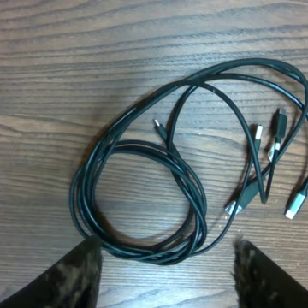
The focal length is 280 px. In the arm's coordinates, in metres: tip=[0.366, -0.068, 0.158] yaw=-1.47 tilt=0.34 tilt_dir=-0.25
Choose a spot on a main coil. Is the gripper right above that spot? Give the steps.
Main coil: at (76, 196)
Going straight down, the gripper lands at: (150, 165)
Error right in the image ≈ -0.067 m
Error up in the image ≈ -0.026 m
Image right, in the arm's axes = (cos(yaw), sin(yaw)) = (cos(-1.47), sin(-1.47)) = (0.101, -0.995)
Image up, in the arm's axes = (-sin(yaw), cos(yaw)) = (0.995, 0.101)
Move = error right * image right + error up * image up = -0.067 * (0.101, -0.995) + (-0.026) * (0.995, 0.101) = (-0.033, 0.064) m
New position = tip + move = (0.366, -0.068) + (-0.033, 0.064) = (0.333, -0.004) m
Distance to move = sqrt((-0.033)^2 + 0.064^2) = 0.072 m
Lined up (within 0.02 m)? 0.072 >= 0.02, so no
